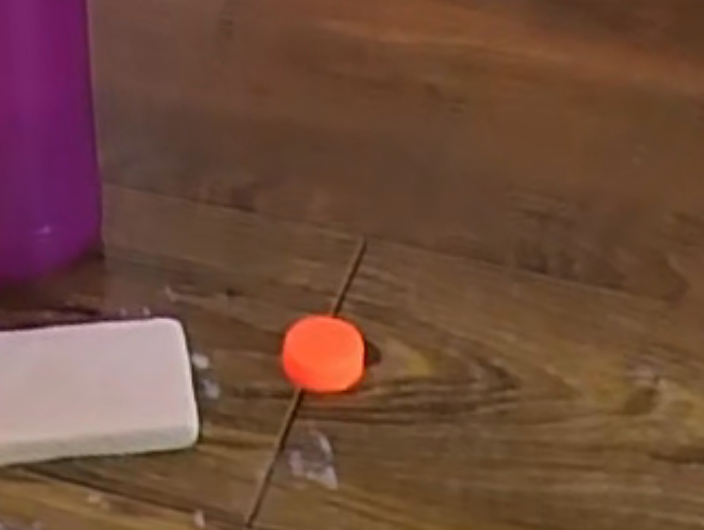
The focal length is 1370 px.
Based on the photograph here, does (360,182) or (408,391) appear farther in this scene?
(360,182)

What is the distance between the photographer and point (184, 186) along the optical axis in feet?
2.024

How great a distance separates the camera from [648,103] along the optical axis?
0.718m

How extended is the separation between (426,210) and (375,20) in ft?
0.583

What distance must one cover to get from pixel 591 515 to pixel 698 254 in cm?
17.9

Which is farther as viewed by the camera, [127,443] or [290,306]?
[290,306]

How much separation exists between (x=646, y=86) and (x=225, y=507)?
0.370 meters

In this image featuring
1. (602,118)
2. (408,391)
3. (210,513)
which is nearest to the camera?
(210,513)

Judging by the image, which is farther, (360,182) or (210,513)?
(360,182)

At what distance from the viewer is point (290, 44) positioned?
0.729 m

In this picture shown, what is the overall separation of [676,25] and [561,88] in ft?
0.341

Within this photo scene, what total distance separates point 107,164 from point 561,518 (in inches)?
10.47

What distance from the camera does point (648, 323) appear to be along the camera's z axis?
1.885ft

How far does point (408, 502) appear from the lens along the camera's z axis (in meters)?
0.482

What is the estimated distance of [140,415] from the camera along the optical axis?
0.487 metres

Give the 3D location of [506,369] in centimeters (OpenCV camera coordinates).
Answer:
(6.1, 4.1, 54.1)

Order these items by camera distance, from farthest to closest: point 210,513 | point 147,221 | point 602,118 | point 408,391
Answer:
point 602,118
point 147,221
point 408,391
point 210,513

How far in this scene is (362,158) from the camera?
0.653 meters

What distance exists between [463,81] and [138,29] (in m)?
0.173

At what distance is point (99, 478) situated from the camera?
0.480 metres

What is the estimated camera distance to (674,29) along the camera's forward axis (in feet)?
2.537

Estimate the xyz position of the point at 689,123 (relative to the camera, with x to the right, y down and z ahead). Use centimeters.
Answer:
(17.1, -7.2, 70.6)

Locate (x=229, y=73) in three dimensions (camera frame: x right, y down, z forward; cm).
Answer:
(-6.3, -9.8, 70.8)
